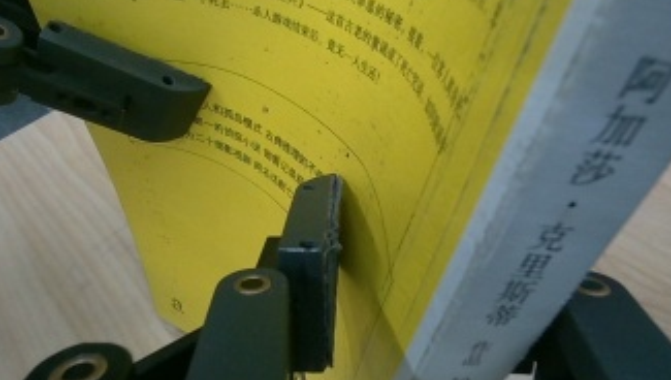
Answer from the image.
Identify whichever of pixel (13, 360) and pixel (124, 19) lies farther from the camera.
pixel (13, 360)
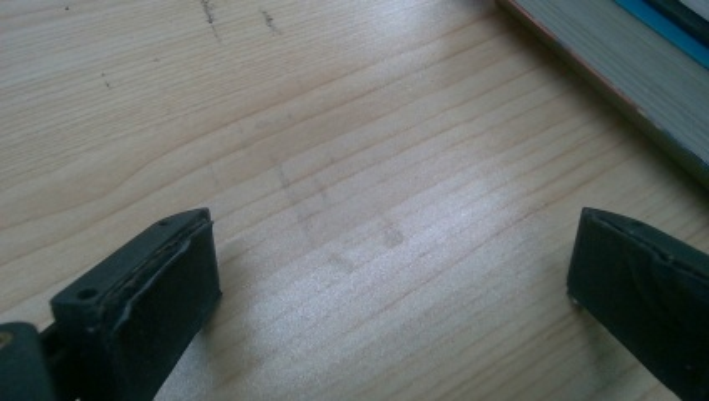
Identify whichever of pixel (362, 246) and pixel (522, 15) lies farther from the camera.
pixel (522, 15)
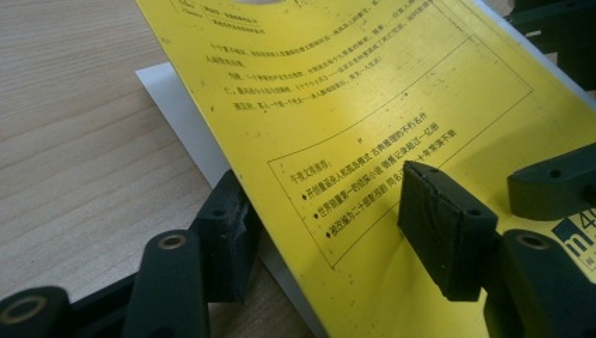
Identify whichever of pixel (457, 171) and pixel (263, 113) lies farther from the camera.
pixel (457, 171)
